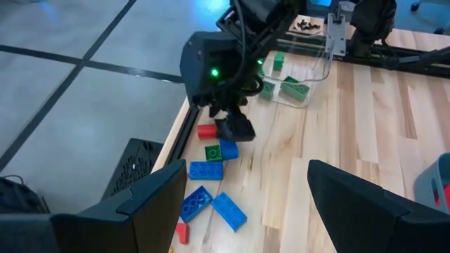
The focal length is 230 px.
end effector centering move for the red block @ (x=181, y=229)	left 8.6 cm, down 23.1 cm
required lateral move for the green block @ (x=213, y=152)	left
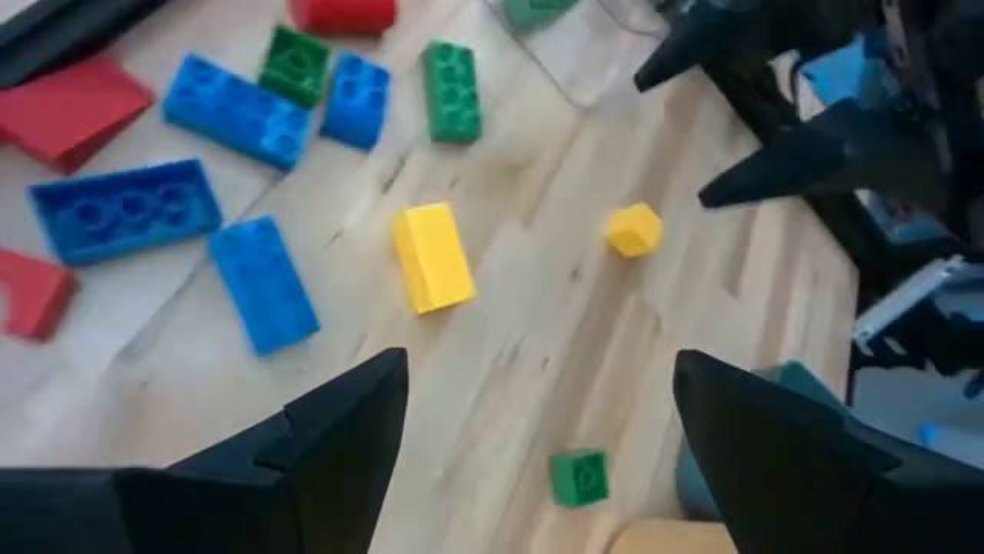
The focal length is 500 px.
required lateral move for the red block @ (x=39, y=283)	left
